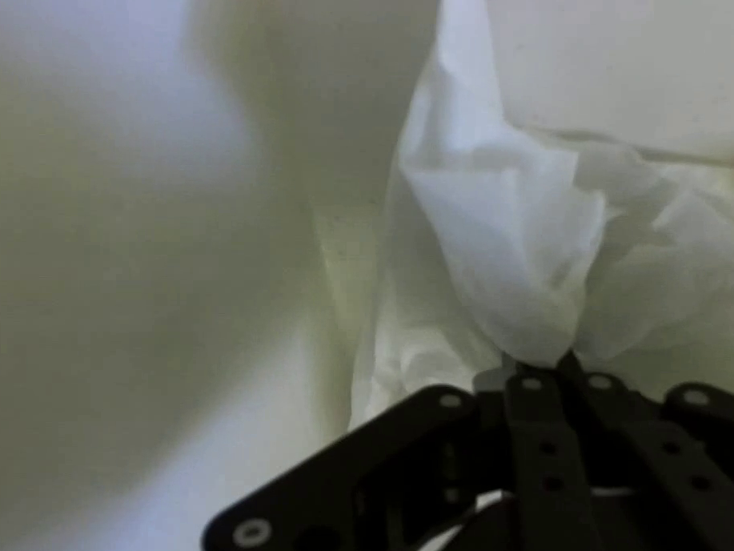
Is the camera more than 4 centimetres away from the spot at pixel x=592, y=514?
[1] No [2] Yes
[2]
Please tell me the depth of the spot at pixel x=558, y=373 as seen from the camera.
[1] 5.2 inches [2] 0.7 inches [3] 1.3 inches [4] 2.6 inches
[1]
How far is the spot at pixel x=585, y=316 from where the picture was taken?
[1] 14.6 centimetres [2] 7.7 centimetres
[1]
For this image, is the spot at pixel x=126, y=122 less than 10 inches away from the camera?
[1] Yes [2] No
[1]
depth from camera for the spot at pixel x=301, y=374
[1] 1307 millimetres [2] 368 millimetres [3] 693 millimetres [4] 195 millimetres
[4]
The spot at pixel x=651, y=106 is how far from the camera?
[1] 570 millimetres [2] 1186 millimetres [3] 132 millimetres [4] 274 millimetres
[3]
